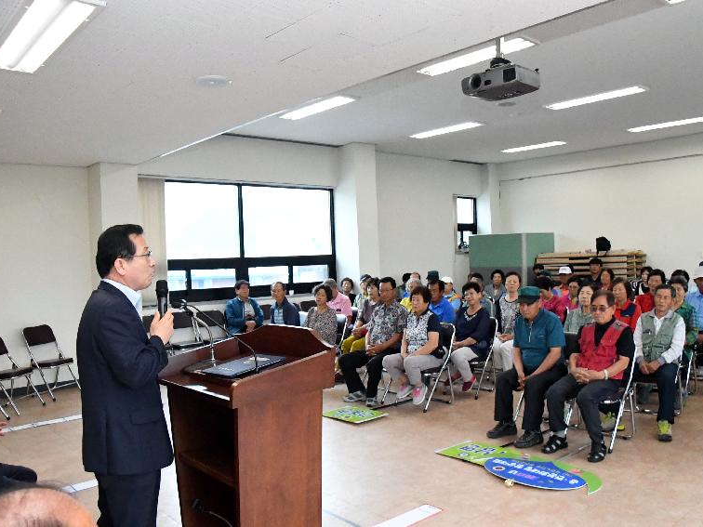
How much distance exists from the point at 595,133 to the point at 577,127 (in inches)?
28.3

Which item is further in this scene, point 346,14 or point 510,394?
point 510,394

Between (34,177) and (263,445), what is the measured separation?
651cm

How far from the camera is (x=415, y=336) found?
19.7ft

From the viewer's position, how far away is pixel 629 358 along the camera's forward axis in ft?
14.7

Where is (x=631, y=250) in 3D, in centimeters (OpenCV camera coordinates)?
(522, -24, 1108)

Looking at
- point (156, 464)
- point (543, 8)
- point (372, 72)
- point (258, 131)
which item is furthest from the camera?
point (258, 131)

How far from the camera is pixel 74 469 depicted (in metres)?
4.66

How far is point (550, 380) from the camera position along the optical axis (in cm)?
474

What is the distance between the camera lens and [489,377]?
716cm

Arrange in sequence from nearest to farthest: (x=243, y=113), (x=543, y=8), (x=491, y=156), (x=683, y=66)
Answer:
(x=543, y=8), (x=243, y=113), (x=683, y=66), (x=491, y=156)

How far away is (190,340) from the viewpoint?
28.4 ft

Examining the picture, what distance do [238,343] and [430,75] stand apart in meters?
4.24

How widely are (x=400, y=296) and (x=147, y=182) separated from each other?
4051 millimetres

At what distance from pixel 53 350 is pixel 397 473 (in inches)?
209

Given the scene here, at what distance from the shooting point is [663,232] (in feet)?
35.8

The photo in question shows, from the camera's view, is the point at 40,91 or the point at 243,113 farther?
the point at 243,113

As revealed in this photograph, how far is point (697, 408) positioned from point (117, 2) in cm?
565

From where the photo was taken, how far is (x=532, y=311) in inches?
192

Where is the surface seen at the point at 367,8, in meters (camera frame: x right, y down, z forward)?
(0.09, -1.35, 3.19)

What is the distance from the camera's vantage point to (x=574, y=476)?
398cm

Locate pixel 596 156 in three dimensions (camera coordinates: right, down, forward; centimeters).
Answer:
(481, -210, 1169)
